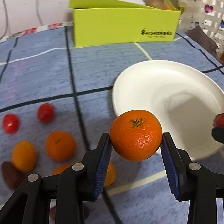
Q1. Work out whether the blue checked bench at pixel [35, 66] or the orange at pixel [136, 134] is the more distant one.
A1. the blue checked bench

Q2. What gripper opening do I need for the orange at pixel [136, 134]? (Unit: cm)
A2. 3.9 centimeters

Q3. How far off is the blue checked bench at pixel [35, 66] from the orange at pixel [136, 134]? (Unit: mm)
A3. 277 millimeters

